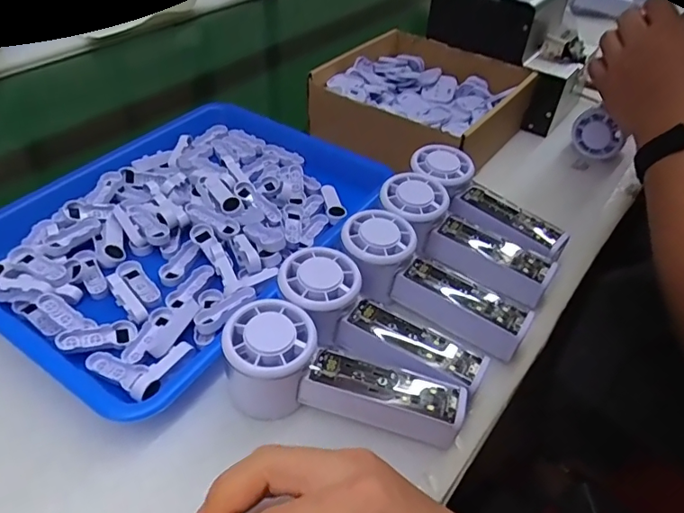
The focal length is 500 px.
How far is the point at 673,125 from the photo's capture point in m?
0.433

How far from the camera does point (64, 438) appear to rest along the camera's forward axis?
318 millimetres

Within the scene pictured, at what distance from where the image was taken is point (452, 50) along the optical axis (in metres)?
0.644

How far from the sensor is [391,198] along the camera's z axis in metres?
0.419

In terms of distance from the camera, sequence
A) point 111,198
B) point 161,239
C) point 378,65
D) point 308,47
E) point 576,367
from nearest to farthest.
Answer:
1. point 161,239
2. point 111,198
3. point 576,367
4. point 378,65
5. point 308,47

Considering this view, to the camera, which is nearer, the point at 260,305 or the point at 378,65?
the point at 260,305

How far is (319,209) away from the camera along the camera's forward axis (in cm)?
47.7

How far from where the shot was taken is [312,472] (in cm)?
23.7

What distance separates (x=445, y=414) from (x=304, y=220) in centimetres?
22.6

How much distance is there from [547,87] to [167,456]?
55.5 cm

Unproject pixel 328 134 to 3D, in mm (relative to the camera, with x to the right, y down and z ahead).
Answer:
(-15, -143, 586)

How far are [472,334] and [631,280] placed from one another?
0.963 feet

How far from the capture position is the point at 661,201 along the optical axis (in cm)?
42.0

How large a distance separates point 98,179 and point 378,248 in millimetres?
289

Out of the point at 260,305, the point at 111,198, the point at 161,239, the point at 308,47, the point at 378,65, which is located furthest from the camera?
the point at 308,47

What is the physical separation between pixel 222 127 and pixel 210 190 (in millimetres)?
150

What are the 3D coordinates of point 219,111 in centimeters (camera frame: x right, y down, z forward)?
(-14.1, -16.7, 57.6)

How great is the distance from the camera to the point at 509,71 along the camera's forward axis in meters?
0.594

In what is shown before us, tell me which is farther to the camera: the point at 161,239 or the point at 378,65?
the point at 378,65

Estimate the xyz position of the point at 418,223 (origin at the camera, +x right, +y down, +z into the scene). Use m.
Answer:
(0.064, -0.027, 0.420)

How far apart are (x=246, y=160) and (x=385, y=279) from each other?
0.769ft

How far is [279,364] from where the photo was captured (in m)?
0.303

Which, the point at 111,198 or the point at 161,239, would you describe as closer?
the point at 161,239
